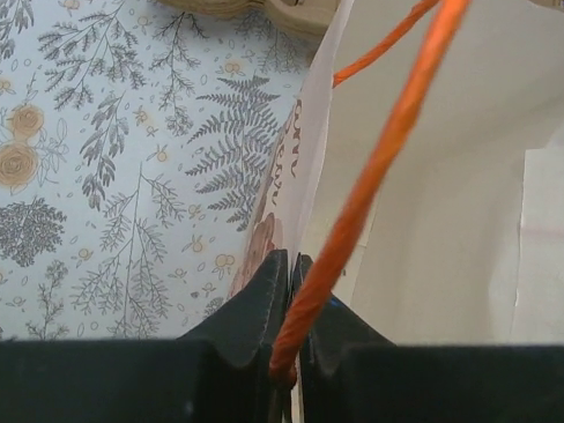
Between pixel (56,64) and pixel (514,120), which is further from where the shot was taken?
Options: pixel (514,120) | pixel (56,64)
pixel (56,64)
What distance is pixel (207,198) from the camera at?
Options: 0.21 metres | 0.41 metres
0.41 metres
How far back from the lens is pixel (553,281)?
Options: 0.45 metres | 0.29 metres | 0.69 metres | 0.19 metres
0.19 metres
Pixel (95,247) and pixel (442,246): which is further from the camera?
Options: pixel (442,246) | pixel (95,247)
pixel (95,247)
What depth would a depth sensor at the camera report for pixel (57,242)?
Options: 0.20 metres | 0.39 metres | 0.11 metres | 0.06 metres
0.39 metres
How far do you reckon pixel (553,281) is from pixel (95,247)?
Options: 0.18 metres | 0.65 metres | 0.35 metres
0.35 metres
